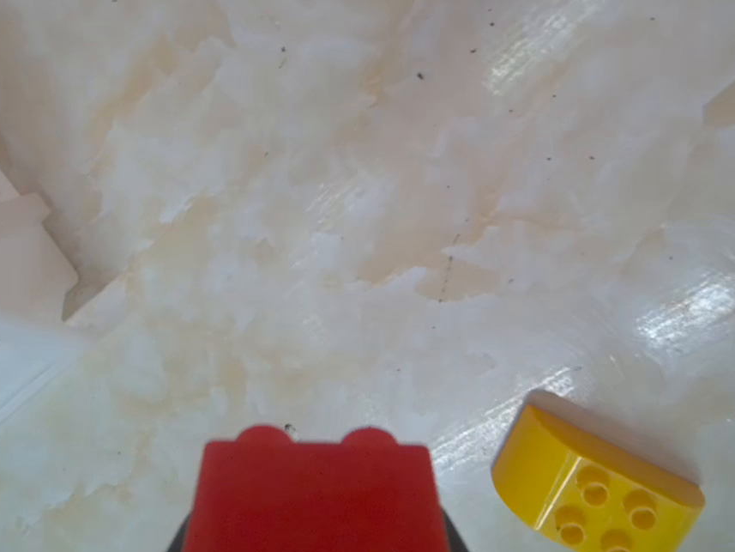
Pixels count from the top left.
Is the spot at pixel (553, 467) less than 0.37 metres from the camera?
yes

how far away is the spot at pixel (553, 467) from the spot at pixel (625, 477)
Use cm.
2.2 centimetres

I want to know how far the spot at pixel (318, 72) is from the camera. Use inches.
7.8 inches

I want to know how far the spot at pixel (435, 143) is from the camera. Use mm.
201 millimetres

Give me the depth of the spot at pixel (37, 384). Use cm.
21.6 centimetres

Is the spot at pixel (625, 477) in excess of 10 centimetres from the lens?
yes

